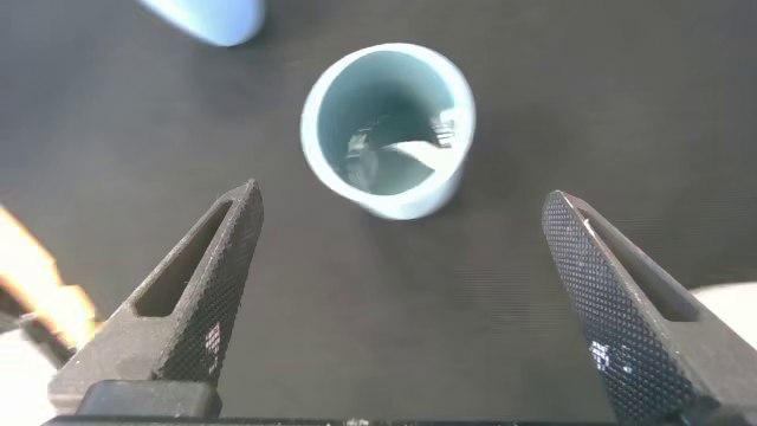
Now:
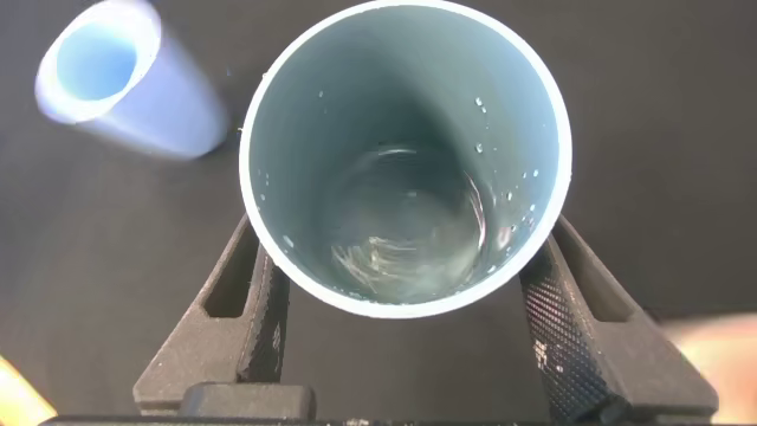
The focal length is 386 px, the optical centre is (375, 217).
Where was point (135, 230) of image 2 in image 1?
[163, 118]
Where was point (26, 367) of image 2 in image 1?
[53, 243]
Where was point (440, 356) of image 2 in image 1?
[472, 281]
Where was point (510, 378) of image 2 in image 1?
[541, 311]
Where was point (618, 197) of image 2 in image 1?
[692, 139]
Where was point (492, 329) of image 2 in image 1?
[531, 261]
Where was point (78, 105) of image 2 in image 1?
out of view
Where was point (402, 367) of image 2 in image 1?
[432, 287]
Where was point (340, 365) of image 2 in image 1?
[367, 278]
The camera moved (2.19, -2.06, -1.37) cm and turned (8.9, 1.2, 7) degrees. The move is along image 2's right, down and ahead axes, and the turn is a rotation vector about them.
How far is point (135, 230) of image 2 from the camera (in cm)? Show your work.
In image 1: (163, 118)
Lens distortion: small
Corrected for the turn = (163, 118) rotated by (-8.9, -1.2, -7) degrees = (150, 205)
Parallax in y = 205 - 230 = -25 px
Pixels from centre = 205 - 217 = -12 px
Depth = (focal length * move down - pixels from centre * move ahead) / parallax = (386 * (-2.06) - (-12) * (-1.37)) / (-25) = (-795.16 - 16.44) / (-25) = -811.6 / (-25) = 32.5 cm
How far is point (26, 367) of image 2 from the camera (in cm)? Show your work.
In image 1: (53, 243)
Lens distortion: small
Corrected for the turn = (53, 243) rotated by (-8.9, -1.2, -7) degrees = (38, 347)
Parallax in y = 347 - 367 = -20 px
Pixels from centre = 347 - 217 = 130 px
Depth = (focal length * move down - pixels from centre * move ahead) / parallax = (386 * (-2.06) - 130 * (-1.37)) / (-20) = (-795.16 - (-178.1)) / (-20) = -617.06 / (-20) = 30.9 cm
